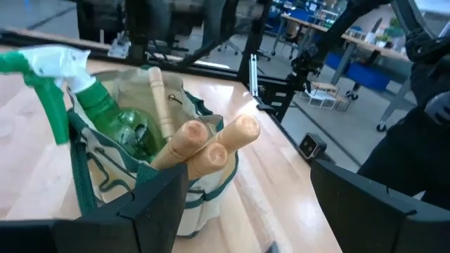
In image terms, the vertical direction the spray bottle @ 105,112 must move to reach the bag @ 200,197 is down.
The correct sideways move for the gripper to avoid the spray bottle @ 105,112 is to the right.
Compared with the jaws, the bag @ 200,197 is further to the left in the image.
